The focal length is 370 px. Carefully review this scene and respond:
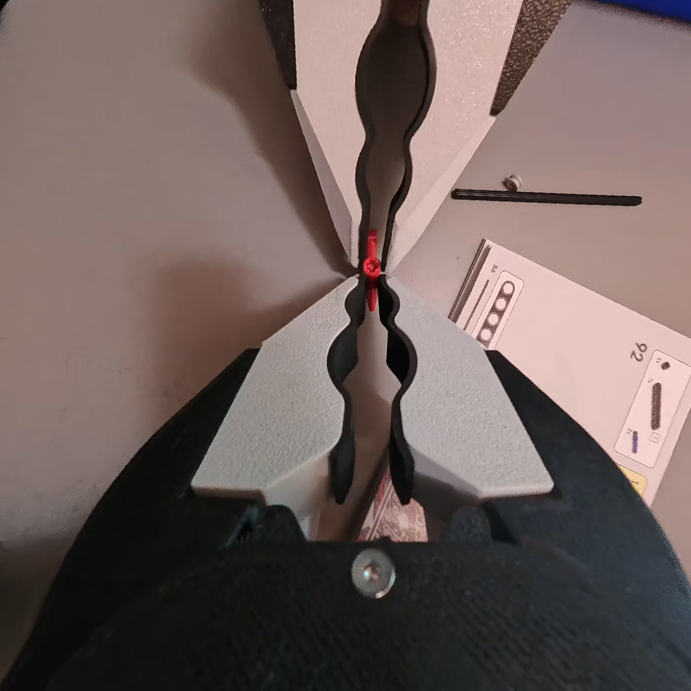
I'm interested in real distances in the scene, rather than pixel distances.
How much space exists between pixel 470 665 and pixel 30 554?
20.8 centimetres

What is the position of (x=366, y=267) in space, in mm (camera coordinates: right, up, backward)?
(10, 31, -143)

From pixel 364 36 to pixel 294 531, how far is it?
0.123 meters

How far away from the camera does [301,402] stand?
82mm

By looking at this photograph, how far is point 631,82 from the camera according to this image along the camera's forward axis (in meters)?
0.169

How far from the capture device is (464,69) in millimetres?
99

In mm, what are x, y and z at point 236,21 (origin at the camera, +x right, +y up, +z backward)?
(-50, 155, -169)

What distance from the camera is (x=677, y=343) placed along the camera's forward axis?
0.175 metres

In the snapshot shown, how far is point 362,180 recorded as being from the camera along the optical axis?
12.8 centimetres

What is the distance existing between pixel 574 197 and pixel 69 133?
0.783 ft

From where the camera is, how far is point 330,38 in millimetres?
100

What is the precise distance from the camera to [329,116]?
0.112m

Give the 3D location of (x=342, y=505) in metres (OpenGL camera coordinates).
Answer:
(0.001, -0.072, -0.181)

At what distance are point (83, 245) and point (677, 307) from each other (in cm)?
28.7

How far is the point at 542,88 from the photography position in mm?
169

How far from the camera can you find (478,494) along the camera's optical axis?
64 mm

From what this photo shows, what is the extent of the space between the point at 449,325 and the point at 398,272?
0.080 m
